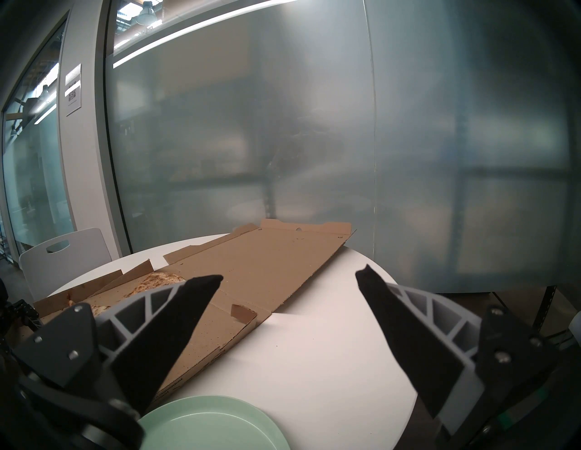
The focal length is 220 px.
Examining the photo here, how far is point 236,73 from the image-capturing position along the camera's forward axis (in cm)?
83.2

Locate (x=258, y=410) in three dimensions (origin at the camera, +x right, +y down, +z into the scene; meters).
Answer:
(-0.031, 0.200, 0.204)

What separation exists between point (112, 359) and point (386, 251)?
3.044 feet

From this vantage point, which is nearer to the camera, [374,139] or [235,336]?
[235,336]

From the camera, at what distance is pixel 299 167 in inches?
34.15

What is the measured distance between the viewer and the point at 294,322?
370 mm

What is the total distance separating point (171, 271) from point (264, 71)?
782 millimetres

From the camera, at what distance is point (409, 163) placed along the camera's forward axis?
0.752m

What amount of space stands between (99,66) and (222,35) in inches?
31.49

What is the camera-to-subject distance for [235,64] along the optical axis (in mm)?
823

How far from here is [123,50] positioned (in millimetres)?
934

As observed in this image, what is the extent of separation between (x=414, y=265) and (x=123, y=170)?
1512mm

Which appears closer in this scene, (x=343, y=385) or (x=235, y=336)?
(x=343, y=385)

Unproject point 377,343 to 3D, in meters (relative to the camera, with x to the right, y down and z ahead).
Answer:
(0.134, 0.182, 0.307)

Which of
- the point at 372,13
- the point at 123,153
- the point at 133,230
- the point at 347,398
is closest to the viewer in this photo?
the point at 347,398

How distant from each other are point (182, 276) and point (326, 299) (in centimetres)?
36.0

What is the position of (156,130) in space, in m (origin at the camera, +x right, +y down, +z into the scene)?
(-0.630, -0.435, 0.996)

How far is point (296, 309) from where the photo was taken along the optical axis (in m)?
0.405

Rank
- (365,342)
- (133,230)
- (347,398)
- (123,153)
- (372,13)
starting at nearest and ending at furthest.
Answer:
(347,398)
(365,342)
(372,13)
(123,153)
(133,230)

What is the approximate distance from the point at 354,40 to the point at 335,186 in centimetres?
52.7

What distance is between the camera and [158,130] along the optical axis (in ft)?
3.259

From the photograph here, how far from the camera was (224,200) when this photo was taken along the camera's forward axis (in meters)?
1.002
